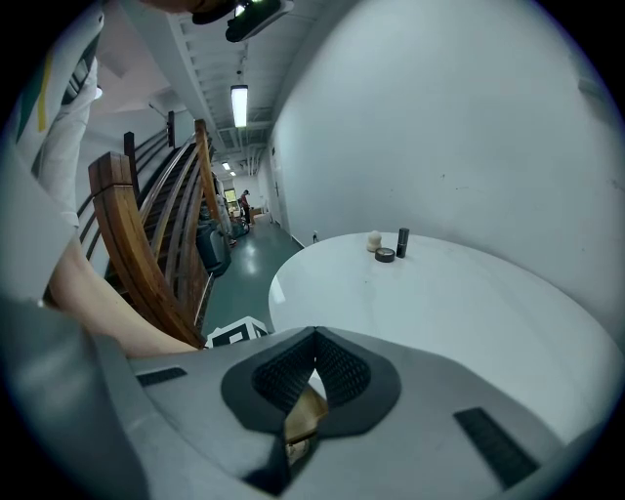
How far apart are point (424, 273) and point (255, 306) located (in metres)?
1.414

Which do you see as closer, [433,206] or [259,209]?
[433,206]

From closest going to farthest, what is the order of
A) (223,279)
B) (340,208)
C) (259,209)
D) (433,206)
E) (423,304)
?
1. (423,304)
2. (433,206)
3. (340,208)
4. (223,279)
5. (259,209)

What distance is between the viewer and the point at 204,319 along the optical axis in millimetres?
1148

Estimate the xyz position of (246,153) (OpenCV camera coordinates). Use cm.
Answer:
(-196.2, -280.3, 355.5)

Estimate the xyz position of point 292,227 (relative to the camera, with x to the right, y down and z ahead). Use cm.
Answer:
(-40.5, -43.8, 261.2)

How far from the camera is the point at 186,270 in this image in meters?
1.116

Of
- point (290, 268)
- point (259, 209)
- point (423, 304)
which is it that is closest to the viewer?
point (423, 304)

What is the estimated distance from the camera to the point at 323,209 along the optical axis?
1.350 m

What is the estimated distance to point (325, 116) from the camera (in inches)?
35.89

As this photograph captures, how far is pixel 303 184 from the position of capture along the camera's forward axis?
5.467 ft

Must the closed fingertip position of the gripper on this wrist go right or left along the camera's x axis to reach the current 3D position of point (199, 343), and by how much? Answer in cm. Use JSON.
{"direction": "left", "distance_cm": 90.2}

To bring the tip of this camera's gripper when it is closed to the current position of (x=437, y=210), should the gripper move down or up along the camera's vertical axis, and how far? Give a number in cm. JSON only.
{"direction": "up", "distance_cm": 21.1}

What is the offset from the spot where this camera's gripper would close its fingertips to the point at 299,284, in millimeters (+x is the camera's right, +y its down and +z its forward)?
(-25, 16, 192)

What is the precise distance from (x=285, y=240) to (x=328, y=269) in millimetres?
2653

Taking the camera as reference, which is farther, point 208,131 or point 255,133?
point 255,133

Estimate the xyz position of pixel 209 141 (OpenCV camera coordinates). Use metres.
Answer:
(-2.128, -2.228, 2.177)

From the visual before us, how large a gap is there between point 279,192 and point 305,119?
1.907m

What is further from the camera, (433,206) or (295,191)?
(295,191)

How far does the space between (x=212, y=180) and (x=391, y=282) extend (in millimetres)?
2764

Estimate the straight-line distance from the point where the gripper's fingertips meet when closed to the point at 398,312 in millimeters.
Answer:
172

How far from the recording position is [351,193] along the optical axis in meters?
0.936

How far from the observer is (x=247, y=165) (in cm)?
375.9

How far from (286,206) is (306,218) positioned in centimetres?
99.9

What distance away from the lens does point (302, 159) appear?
1524 millimetres

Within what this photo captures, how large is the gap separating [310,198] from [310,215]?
201 millimetres

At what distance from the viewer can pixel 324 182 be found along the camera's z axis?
1.208 m
